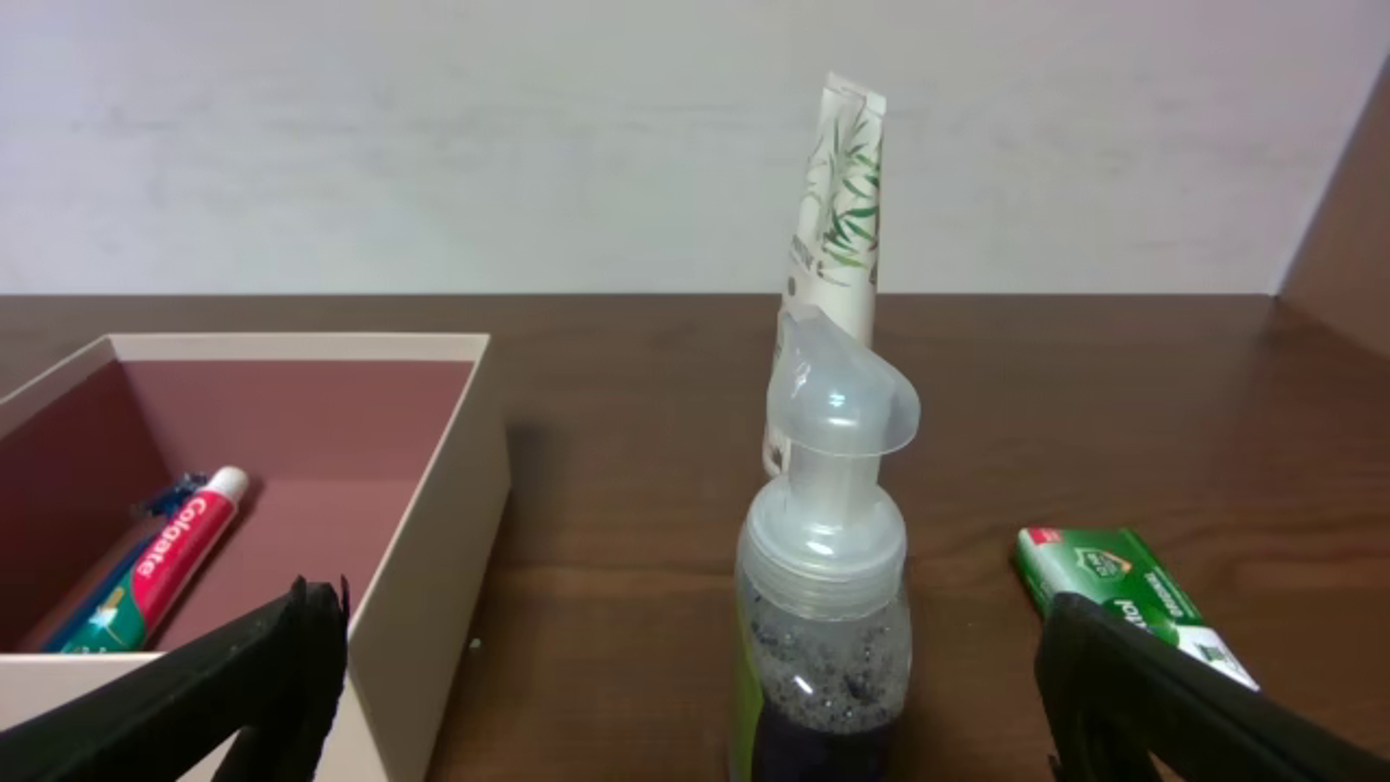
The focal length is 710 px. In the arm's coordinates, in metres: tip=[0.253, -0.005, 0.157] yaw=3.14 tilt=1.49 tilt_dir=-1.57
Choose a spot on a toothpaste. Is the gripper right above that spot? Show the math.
Toothpaste: at (161, 552)
Spot straight below the gripper: below the image
Gap right in the image ~ -0.241 m
Gap up in the image ~ 0.170 m
Image right, in the arm's axes = (cos(yaw), sin(yaw)) = (cos(3.14), sin(3.14)) = (-1.000, 0.002)
Image up, in the arm's axes = (-sin(yaw), cos(yaw)) = (-0.002, -1.000)
Move = gap right * image right + gap up * image up = -0.241 * (-1.000, 0.002) + 0.170 * (-0.002, -1.000) = (0.241, -0.170) m
New position = tip + move = (0.253, -0.005) + (0.241, -0.170) = (0.494, -0.175) m
Distance to move = sqrt(0.241**2 + (-0.170)**2) = 0.295 m
Lined up (within 0.02 m)? 0.295 >= 0.02, so no
